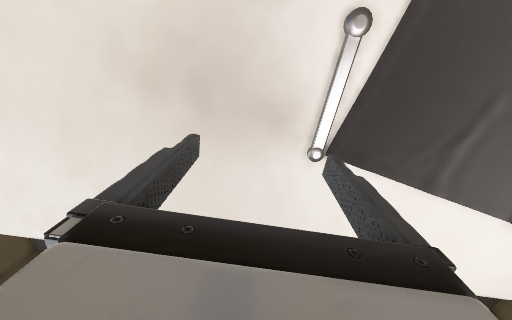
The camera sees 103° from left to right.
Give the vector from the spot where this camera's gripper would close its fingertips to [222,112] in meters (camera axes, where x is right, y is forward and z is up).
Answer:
(-0.051, 0.061, 0.058)

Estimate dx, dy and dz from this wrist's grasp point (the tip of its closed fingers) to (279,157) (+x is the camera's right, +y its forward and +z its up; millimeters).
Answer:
(27, 84, -1)

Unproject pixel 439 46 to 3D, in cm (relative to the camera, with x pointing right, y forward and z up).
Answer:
(20.6, 22.9, 12.8)

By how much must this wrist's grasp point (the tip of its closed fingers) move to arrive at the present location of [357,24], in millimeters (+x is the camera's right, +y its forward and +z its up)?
(101, 9, 140)

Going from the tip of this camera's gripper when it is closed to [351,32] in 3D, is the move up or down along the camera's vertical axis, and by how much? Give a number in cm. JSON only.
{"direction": "up", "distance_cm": 13.4}

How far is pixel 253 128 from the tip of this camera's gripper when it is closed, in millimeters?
79

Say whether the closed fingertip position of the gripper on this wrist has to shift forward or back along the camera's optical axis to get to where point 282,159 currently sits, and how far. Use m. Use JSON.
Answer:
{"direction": "forward", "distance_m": 0.085}

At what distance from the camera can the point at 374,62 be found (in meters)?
0.241

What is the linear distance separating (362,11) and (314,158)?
17.0 cm

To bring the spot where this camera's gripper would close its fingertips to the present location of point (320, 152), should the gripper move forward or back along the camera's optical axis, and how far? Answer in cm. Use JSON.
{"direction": "forward", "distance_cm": 6.8}

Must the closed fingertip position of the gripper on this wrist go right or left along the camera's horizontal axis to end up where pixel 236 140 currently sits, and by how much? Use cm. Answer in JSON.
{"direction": "left", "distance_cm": 3.4}

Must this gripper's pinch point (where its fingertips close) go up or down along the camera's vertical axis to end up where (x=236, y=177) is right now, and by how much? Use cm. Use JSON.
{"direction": "down", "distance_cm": 3.1}

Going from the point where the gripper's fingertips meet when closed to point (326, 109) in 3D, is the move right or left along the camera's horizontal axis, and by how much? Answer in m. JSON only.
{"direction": "right", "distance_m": 0.082}

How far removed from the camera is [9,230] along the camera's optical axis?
14.32 inches

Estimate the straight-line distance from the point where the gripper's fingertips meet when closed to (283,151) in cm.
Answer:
8.7

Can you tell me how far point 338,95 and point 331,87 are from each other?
13mm

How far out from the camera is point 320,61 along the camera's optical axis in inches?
9.52

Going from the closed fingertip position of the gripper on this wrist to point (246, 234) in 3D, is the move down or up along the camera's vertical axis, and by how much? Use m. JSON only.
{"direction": "down", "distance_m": 0.031}

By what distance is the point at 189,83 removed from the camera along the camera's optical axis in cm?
25.6

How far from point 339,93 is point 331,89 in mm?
11
